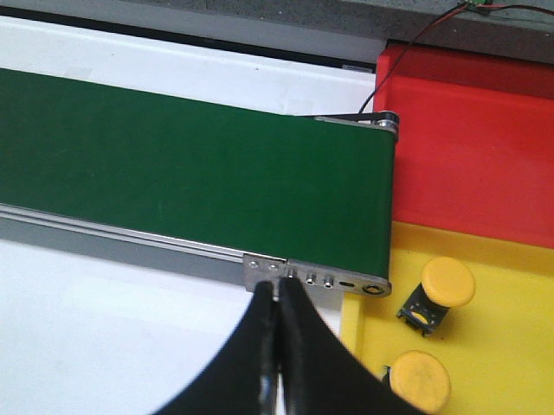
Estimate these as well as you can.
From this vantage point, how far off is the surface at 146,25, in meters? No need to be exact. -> 0.57 m
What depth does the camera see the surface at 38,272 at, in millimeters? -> 387 mm
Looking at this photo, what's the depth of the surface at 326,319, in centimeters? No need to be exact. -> 37 cm
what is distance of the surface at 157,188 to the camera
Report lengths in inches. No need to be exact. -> 14 in
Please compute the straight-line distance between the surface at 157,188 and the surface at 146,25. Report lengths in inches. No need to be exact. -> 12 in
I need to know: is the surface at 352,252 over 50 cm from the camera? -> no
